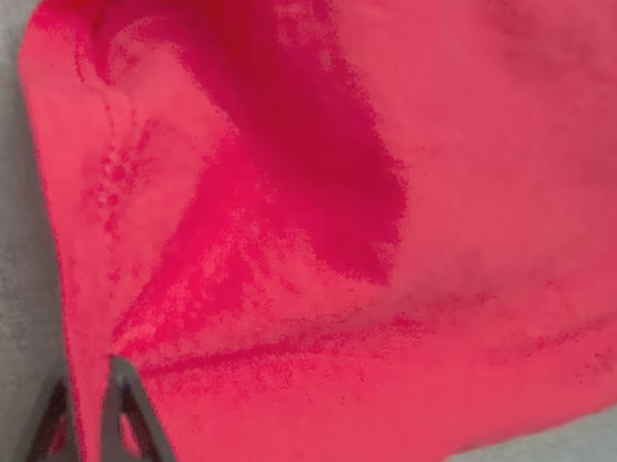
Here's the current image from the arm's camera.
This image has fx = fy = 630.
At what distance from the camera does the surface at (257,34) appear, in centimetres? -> 13.5 centimetres
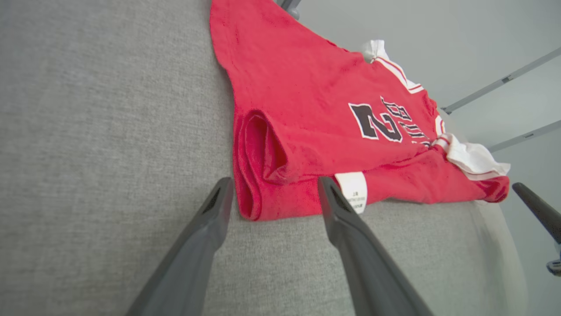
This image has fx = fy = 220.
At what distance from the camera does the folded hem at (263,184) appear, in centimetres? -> 12.3 centimetres
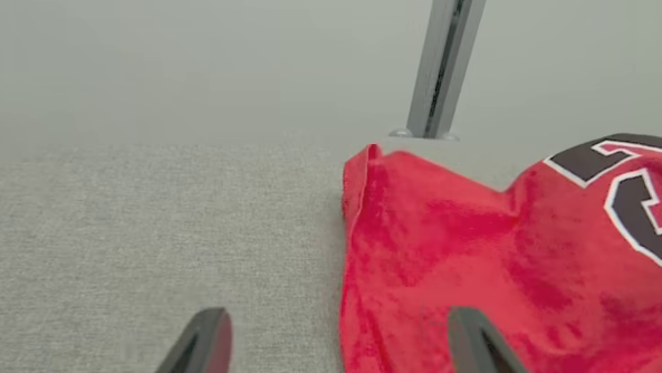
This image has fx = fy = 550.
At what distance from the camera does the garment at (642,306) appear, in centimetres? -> 21.4 centimetres
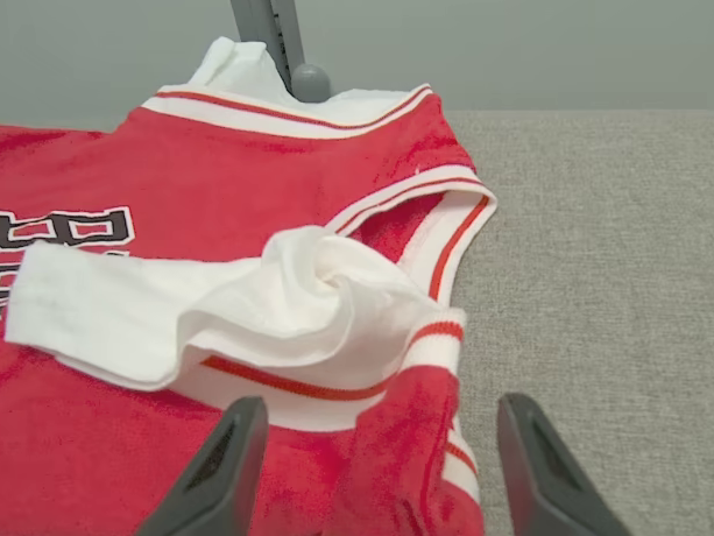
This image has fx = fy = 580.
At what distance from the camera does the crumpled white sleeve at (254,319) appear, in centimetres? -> 13.1 centimetres
